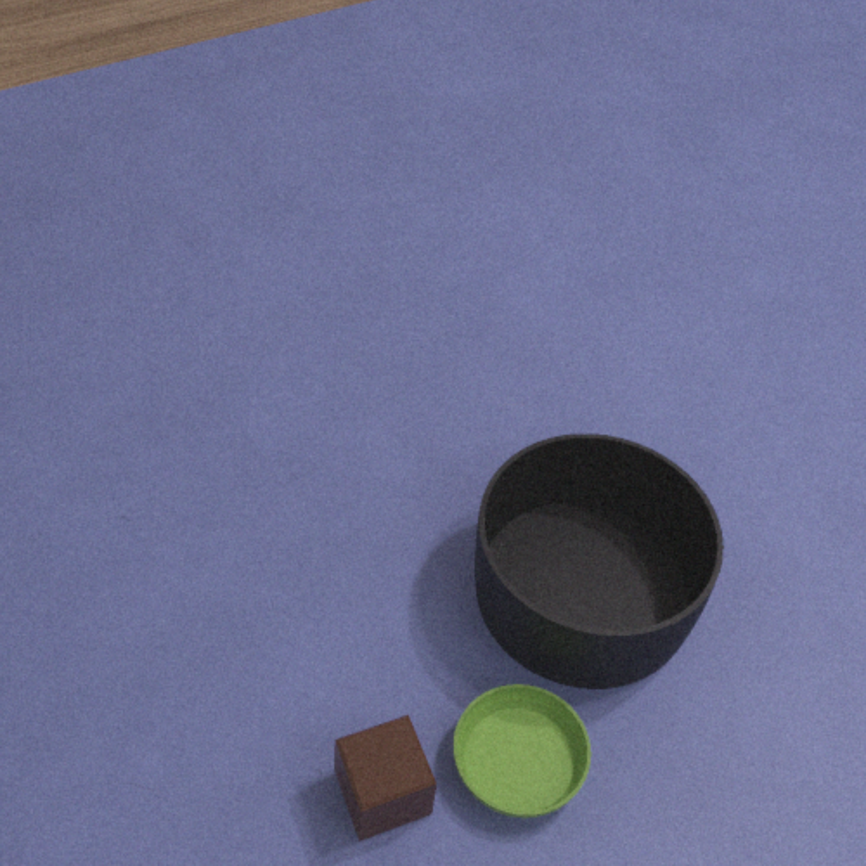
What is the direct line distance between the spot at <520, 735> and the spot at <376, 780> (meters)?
0.071 m
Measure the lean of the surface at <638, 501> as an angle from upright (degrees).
5°
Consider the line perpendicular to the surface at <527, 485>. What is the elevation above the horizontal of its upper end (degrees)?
3°
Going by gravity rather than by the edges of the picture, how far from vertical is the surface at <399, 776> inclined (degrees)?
90°
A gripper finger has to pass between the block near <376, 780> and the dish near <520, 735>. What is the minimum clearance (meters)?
0.013 m
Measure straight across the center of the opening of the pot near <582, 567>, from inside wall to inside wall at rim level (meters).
0.099 m
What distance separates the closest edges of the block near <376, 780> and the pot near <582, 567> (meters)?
0.058 m
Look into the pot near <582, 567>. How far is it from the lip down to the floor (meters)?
0.044 m
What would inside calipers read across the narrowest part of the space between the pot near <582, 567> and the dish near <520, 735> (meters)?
0.010 m
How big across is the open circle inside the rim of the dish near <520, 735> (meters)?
0.051 m
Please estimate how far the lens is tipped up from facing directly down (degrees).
41°
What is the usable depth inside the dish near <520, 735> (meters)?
0.010 m
